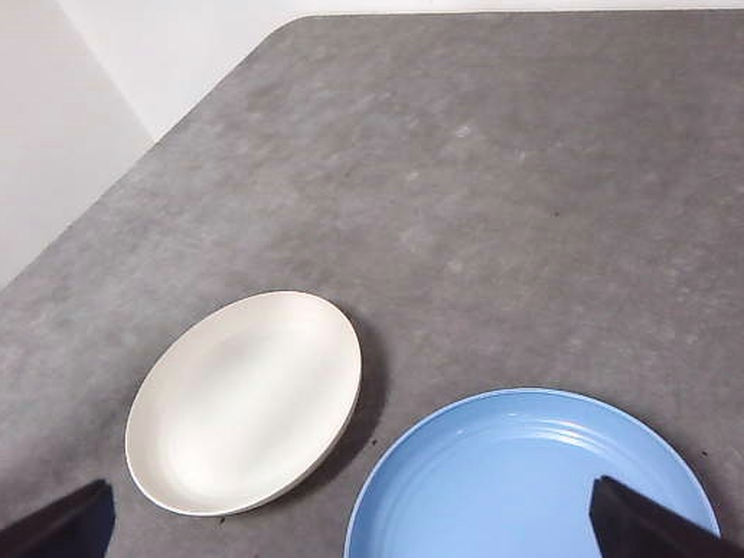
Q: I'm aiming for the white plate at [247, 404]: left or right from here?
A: Left.
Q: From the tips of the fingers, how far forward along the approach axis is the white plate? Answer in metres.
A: 0.360 m.
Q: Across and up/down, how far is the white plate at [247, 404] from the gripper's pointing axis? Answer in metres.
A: Left: 0.083 m, down: 0.161 m.
